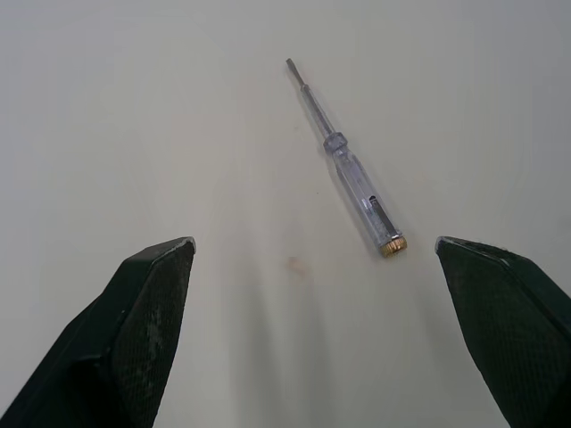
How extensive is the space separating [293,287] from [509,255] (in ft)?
0.354

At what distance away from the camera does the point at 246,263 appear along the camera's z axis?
6.92 inches

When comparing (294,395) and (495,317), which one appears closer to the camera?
(495,317)

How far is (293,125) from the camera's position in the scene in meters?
0.204

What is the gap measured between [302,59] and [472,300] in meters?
0.186

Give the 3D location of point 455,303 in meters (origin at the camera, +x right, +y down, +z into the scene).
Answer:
(0.045, 0.023, 0.093)

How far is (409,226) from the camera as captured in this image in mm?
175

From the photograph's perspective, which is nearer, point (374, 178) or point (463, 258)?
point (463, 258)

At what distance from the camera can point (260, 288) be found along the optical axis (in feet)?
0.560

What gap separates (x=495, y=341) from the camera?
0.244ft

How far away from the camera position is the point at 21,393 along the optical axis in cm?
5.3

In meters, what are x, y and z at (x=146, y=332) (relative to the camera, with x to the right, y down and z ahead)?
(-0.027, 0.022, 0.067)

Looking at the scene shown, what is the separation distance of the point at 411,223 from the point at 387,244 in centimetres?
2.1

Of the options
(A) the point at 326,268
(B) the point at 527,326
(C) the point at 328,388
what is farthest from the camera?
(A) the point at 326,268

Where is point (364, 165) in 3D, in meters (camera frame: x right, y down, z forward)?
(0.042, -0.027, 0.190)

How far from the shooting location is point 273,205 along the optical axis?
18.7 centimetres

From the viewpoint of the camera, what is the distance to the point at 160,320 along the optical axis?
7.3 centimetres

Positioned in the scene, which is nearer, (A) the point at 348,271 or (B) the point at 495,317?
(B) the point at 495,317

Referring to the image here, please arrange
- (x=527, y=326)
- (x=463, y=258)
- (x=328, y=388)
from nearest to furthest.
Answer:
(x=527, y=326) < (x=463, y=258) < (x=328, y=388)

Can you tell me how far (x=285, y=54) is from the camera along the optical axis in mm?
224

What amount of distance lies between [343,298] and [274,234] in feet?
0.153

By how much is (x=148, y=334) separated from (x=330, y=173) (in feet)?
0.460

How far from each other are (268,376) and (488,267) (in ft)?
0.365
